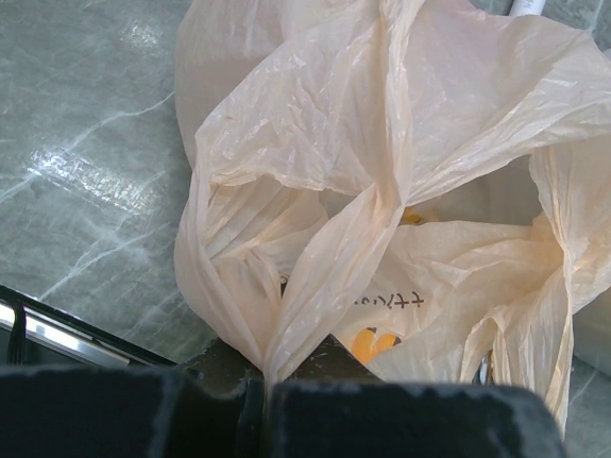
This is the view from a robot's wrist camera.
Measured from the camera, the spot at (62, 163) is 27.0 centimeters away.
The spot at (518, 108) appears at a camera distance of 15.4 centimeters.
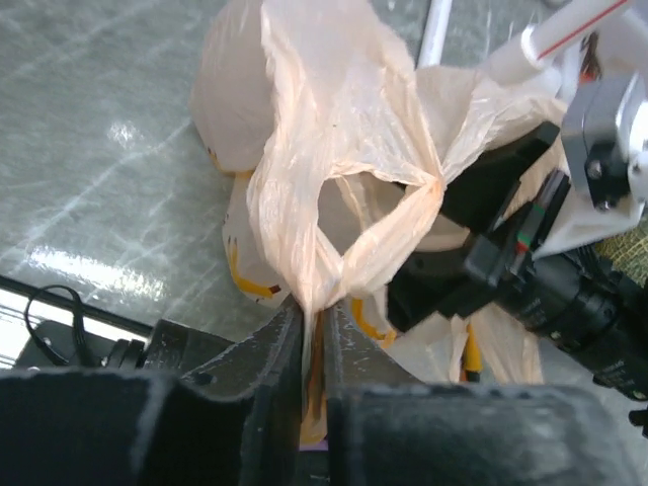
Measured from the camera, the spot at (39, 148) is 32.7 centimeters away.
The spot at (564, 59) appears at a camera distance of 37.9 centimeters.
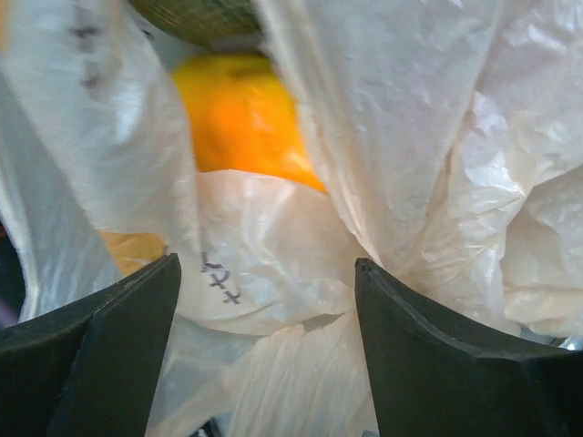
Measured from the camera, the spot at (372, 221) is 13.6 centimeters away.
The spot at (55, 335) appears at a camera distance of 7.2 centimeters.
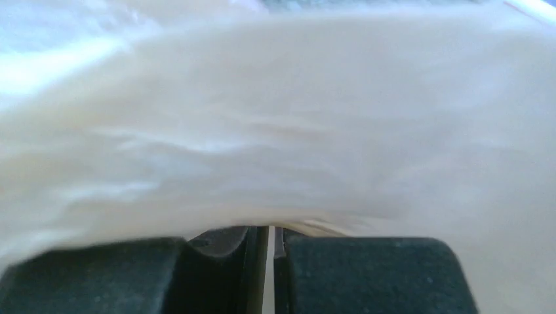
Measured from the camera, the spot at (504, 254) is 19.9 centimeters away.
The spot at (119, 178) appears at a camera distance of 20.4 centimeters.
